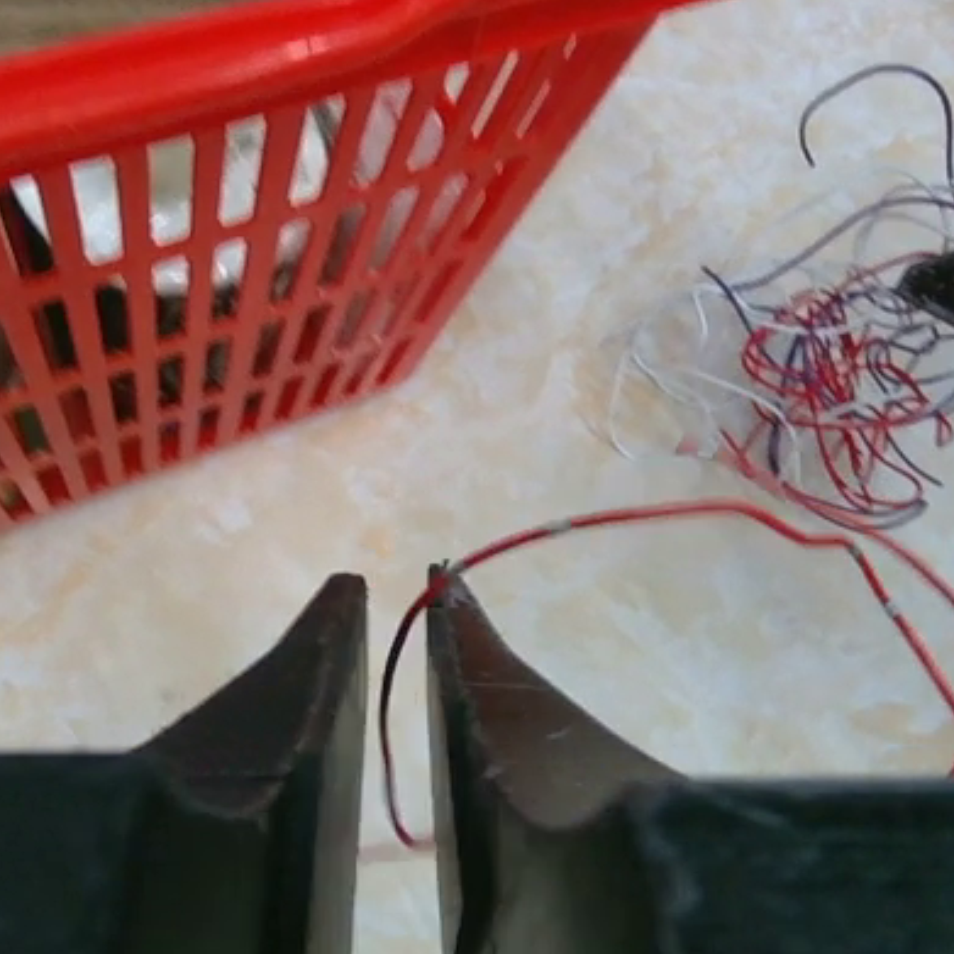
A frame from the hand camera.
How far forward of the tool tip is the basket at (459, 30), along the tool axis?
approx. 8.8 centimeters
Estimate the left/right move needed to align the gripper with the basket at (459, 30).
right: 1.1 centimeters
